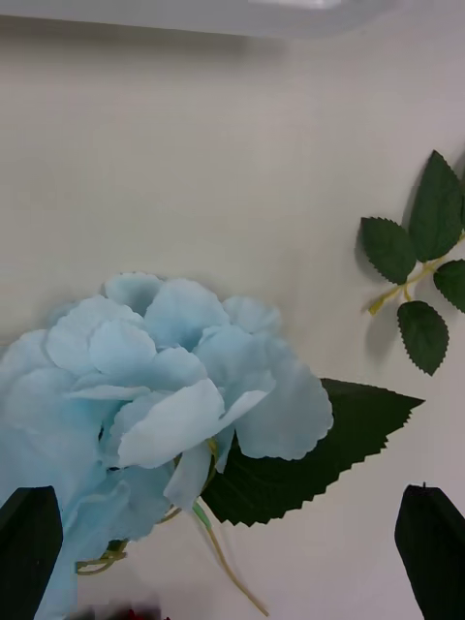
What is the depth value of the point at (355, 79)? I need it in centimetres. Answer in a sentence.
The distance between the lens and the point at (355, 79) is 17.6 cm.
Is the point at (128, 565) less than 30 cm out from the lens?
yes
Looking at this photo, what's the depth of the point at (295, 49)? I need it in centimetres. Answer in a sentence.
The point at (295, 49) is at a depth of 16.2 cm.
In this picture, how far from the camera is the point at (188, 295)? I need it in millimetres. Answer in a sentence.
In camera coordinates, the point at (188, 295) has a depth of 171 mm.
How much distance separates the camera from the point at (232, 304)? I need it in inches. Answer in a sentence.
The estimated depth of the point at (232, 304) from the camera is 7.5 in.
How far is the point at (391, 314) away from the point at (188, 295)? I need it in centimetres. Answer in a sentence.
A straight line from the point at (391, 314) to the point at (188, 295) would be 13.7 cm long.
